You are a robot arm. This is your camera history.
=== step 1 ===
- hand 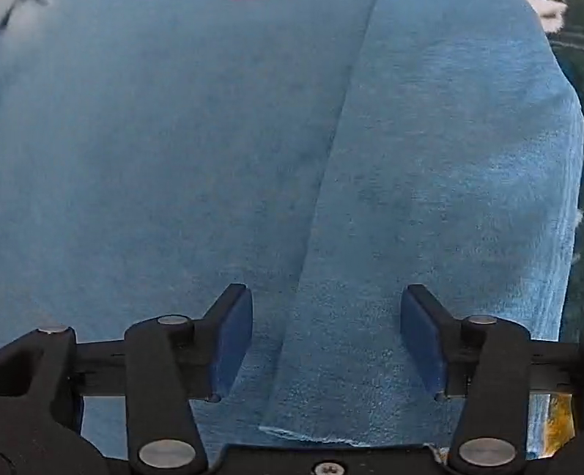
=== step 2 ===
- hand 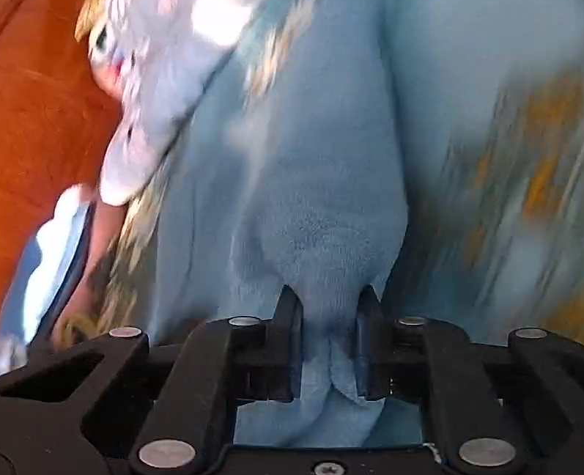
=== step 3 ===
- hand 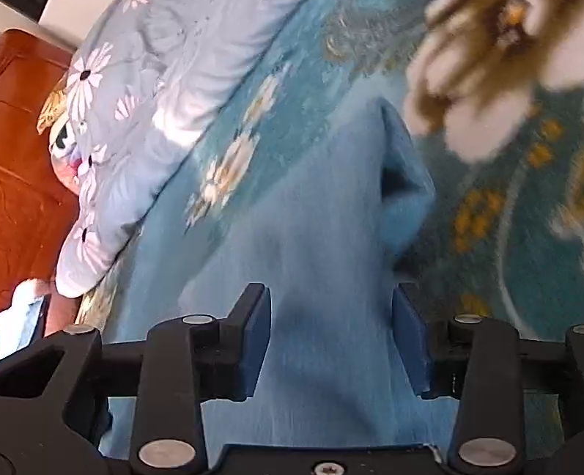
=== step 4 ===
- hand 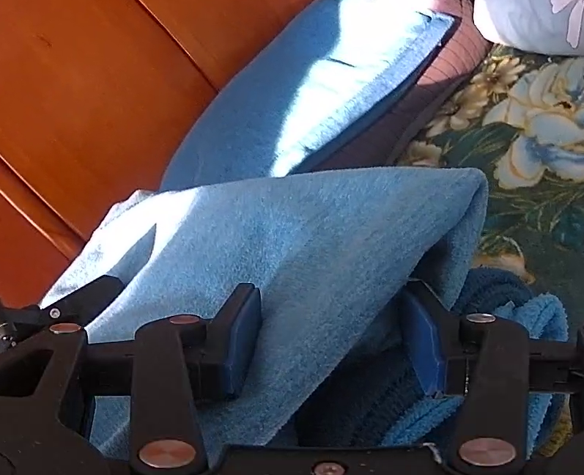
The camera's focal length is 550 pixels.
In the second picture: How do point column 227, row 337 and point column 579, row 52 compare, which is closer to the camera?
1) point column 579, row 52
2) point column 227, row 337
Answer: 2
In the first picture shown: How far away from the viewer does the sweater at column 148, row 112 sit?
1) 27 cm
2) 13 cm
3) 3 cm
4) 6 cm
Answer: 1
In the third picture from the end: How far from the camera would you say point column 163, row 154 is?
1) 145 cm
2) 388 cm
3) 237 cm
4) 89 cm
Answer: 4
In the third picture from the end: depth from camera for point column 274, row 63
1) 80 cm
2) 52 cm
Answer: 2
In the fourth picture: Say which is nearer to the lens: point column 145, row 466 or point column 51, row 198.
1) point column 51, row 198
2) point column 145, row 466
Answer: 2
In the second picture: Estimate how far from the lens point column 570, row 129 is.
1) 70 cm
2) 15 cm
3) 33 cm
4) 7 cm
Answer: 2
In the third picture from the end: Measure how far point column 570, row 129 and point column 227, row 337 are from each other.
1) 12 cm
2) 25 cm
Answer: 1
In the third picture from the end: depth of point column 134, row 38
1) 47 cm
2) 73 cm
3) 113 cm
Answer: 3
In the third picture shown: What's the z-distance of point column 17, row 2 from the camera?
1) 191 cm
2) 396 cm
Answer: 1
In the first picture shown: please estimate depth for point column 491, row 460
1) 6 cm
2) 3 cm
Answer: 1
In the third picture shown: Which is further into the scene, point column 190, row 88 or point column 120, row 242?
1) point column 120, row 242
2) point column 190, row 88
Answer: 1
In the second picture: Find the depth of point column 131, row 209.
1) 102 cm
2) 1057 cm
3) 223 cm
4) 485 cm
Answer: 1
